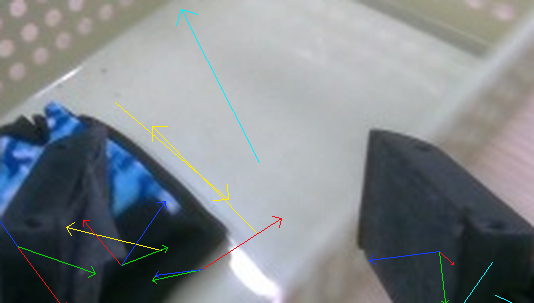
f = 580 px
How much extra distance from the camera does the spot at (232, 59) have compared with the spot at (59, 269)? 0.242 m
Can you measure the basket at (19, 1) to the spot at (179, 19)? 0.097 m
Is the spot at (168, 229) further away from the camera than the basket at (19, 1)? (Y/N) N
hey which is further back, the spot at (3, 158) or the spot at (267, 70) the spot at (267, 70)
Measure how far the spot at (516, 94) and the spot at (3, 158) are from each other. 0.220 m
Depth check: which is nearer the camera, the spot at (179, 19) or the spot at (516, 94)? the spot at (516, 94)
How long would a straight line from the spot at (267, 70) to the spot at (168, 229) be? 0.121 m
